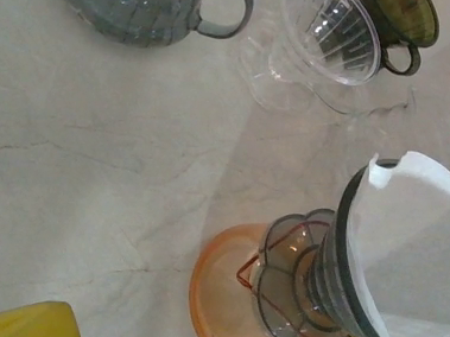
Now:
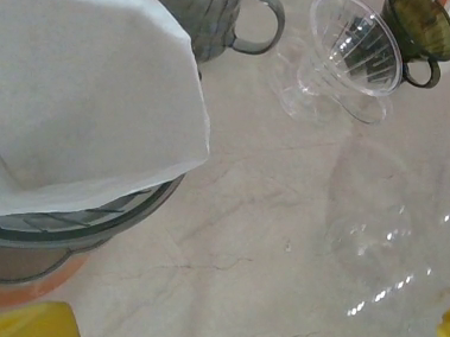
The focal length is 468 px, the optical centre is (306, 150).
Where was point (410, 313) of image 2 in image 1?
hidden
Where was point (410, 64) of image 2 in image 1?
[389, 50]
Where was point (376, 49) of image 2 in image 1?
[354, 33]
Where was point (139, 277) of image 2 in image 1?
[90, 283]
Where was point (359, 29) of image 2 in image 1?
[335, 12]
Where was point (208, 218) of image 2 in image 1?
[169, 217]
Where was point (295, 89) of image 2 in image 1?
[266, 76]
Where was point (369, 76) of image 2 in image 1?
[346, 63]
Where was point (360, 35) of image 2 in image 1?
[336, 18]
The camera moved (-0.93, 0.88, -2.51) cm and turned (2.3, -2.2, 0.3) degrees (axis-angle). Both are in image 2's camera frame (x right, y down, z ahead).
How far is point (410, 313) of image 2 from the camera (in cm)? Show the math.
Same point in image 1: hidden, so can't triangulate
Estimated depth: about 43.7 cm
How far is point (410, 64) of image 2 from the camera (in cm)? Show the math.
Same point in image 1: (389, 50)
Lens distortion: small
Corrected for the turn = (389, 50) rotated by (-2.3, 2.2, -0.3) degrees = (406, 68)
Parallax in x = 406 - 410 = -4 px, too small to triangulate
Estimated depth: about 59.2 cm
